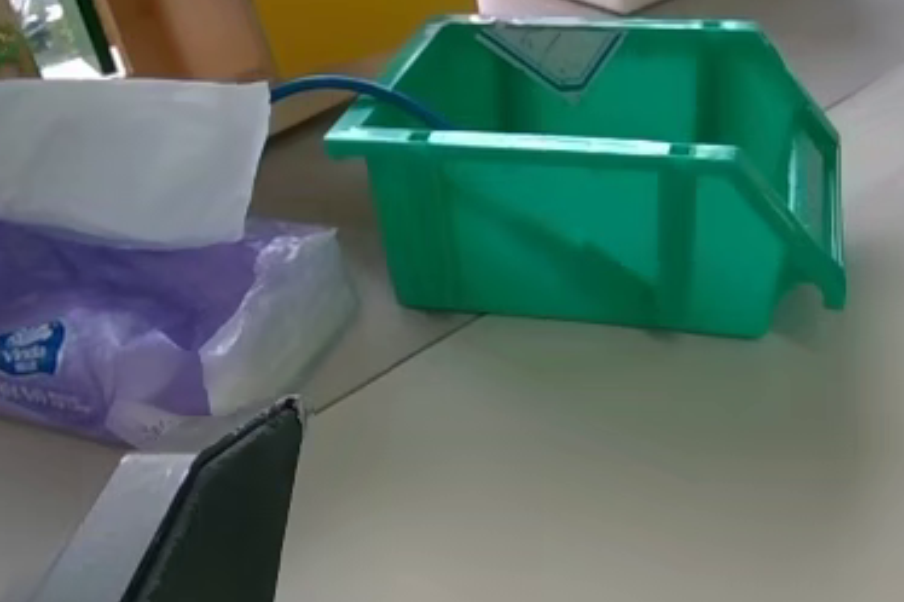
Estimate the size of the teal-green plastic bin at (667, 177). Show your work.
Physical span ≈ 17.2 cm
Edges: (367, 170), (836, 182)
Span in the image = √((836 − 367)² + (182 − 170)²) = 469 px
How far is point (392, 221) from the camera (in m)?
0.334
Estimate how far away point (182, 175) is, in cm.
31.4
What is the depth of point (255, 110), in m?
0.308
